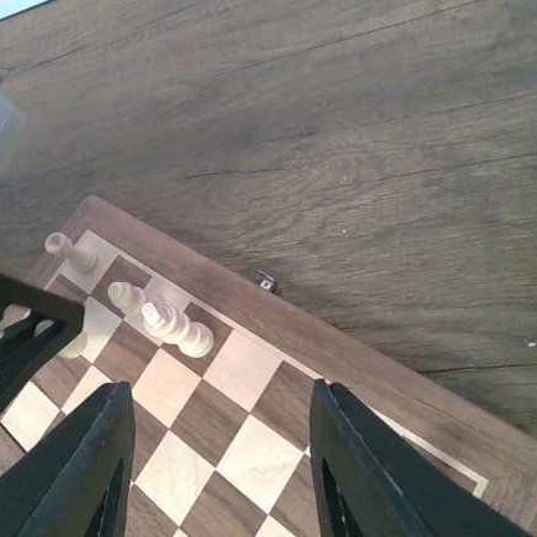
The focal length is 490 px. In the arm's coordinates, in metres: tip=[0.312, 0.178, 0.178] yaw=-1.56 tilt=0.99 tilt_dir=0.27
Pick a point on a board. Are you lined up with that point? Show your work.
Board: pixel (221, 418)
Where the gripper would land if lowered straight down: (347, 465)
Error right in the image ≈ -0.053 m
Error up in the image ≈ 0.021 m
Image right, in the arm's axes = (cos(yaw), sin(yaw)) = (cos(-1.56), sin(-1.56)) = (0.011, -1.000)
Image up, in the arm's axes = (-sin(yaw), cos(yaw)) = (1.000, 0.011)
Move = error right · image right + error up · image up = -0.053 · (0.011, -1.000) + 0.021 · (1.000, 0.011) = (0.020, 0.053) m
Goal = tip + move = (0.312, 0.178) + (0.020, 0.053) = (0.332, 0.231) m
Distance to move = √(0.020² + 0.053²) = 0.057 m
Lined up (within 0.02 m)? 0.057 ≥ 0.02, so no
